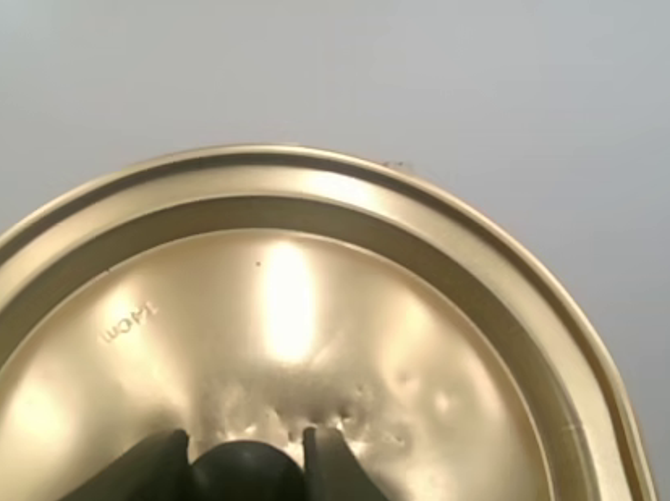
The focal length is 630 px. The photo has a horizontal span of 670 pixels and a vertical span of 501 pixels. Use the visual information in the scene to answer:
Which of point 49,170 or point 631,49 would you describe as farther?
point 631,49

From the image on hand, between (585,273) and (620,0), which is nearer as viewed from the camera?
(585,273)

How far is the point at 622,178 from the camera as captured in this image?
43.9cm

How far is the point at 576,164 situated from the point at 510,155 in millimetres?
46

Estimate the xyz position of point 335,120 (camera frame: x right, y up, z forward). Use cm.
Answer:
(0.0, 8.6, 42.9)

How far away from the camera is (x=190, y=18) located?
437mm

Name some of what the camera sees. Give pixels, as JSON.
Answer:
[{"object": "lid", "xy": [271, 301]}]

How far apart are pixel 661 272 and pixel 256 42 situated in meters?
0.314

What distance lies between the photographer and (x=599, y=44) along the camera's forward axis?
46.1cm

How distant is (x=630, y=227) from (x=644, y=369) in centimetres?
9.6

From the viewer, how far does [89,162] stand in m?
0.409

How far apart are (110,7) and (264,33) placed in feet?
0.346

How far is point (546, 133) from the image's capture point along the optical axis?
0.441 meters

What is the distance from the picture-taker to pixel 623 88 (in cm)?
45.5

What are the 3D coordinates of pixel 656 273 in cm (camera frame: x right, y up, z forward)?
(21.5, -1.6, 42.6)

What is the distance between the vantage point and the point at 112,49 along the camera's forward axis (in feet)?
1.400

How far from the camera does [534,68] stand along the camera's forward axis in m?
0.452
